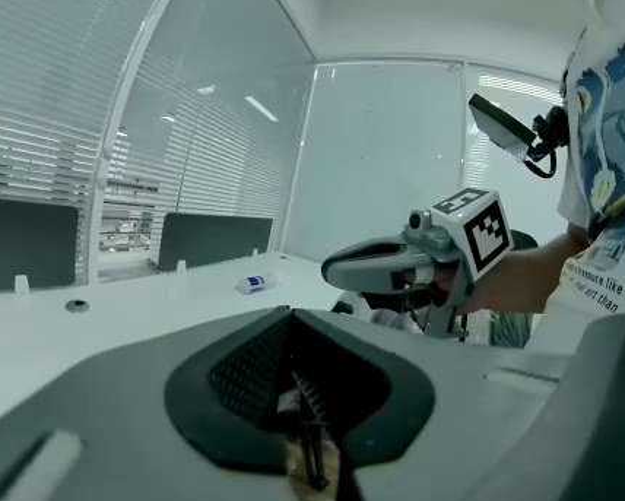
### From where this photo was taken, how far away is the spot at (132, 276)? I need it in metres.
0.656 m.

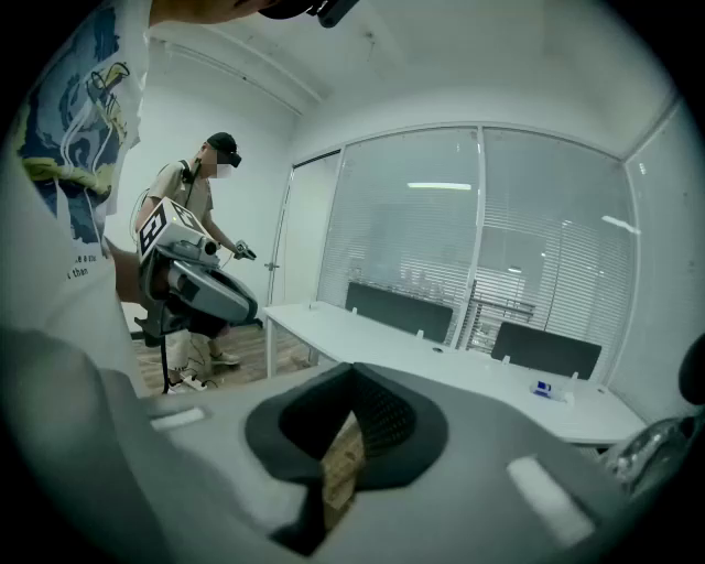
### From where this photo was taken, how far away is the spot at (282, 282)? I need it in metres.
2.040 m.

